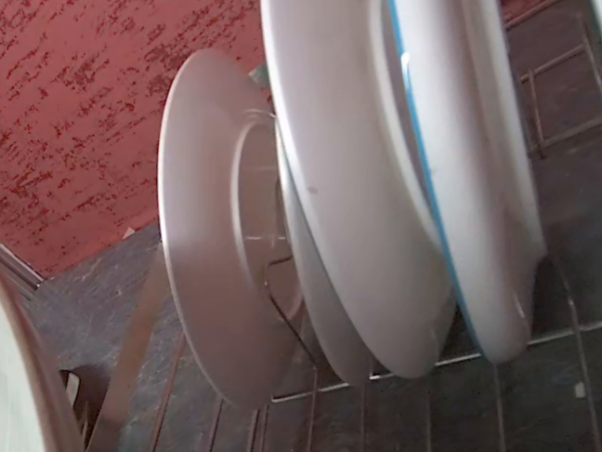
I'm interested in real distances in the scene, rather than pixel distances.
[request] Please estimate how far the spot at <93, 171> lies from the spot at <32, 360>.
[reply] They're about 25.5 in apart.
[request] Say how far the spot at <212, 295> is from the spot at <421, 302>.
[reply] 3.3 in
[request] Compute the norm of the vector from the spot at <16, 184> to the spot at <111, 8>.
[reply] Best guess: 11.6 in.
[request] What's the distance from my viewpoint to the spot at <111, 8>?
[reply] About 21.7 in from the camera.
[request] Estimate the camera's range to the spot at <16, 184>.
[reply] It's 28.9 in away.
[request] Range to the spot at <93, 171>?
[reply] About 27.6 in from the camera.
